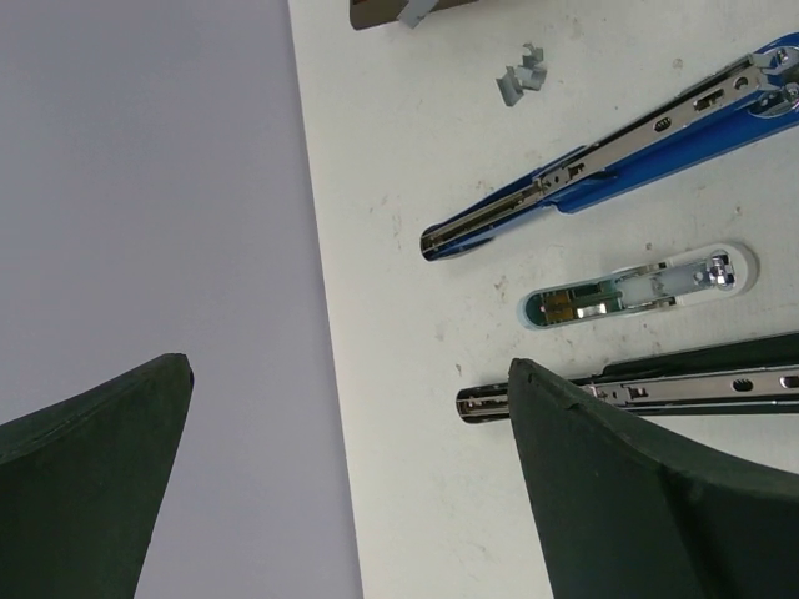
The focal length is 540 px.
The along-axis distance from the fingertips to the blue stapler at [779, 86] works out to 13.1 centimetres.
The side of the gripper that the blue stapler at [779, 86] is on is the right.
